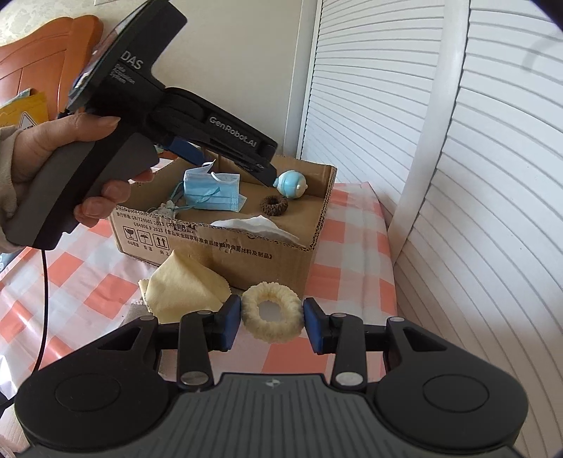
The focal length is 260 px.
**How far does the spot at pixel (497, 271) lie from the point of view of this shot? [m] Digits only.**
0.210

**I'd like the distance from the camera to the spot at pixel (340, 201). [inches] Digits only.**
18.5

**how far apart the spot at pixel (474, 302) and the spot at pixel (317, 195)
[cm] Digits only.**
31.5

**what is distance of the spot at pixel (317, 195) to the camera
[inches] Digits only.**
18.2

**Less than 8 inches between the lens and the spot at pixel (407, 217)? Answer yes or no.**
no

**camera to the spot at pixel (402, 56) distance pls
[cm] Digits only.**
36.7

